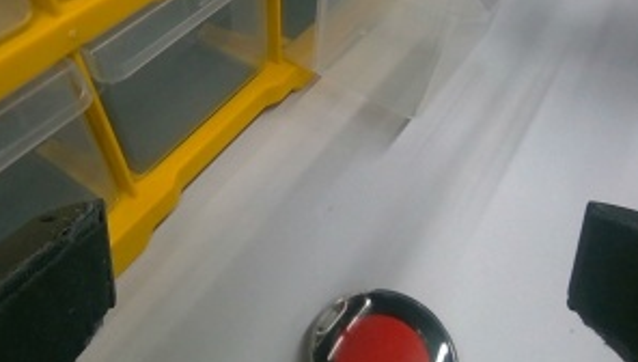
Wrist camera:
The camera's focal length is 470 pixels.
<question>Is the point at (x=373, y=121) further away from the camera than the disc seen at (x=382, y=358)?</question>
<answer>yes</answer>
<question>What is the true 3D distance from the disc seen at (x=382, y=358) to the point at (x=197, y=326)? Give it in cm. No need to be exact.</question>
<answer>approx. 8 cm</answer>
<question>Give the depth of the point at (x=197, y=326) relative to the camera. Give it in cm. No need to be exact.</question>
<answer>approx. 21 cm</answer>
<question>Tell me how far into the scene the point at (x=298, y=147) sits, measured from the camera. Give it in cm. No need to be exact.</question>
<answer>approx. 28 cm</answer>
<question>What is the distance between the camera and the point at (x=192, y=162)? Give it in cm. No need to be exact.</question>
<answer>approx. 24 cm</answer>
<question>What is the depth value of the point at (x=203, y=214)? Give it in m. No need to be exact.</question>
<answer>approx. 0.25 m</answer>
